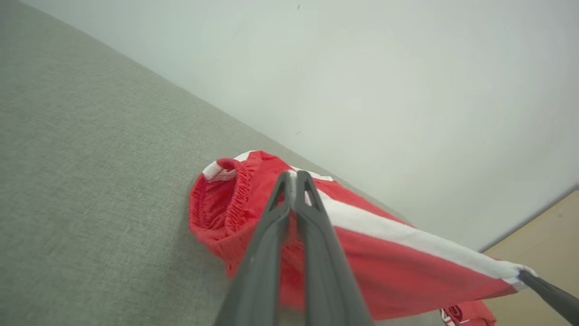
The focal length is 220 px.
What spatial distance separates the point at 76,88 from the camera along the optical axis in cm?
22.4

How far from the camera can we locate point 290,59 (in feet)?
1.79

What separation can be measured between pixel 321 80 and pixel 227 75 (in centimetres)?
24.5

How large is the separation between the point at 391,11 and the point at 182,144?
577mm

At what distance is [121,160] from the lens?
0.20m

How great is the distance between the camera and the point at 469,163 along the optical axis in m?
0.82

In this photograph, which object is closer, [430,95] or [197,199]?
[197,199]

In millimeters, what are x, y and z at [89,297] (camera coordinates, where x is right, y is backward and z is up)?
(-122, -125, -75)

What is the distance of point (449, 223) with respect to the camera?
1.01 meters

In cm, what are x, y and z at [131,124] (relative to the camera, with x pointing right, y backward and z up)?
(-17.3, -23.4, 5.4)

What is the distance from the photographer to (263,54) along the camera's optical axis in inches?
20.89

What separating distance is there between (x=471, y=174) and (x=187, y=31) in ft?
3.55

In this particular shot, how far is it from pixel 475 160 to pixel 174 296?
3.435 feet

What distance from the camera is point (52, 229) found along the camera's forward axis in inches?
5.25

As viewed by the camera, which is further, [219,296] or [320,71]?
[320,71]

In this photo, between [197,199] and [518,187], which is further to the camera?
[518,187]

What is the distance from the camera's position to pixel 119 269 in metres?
0.14

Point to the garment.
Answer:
[384, 258]
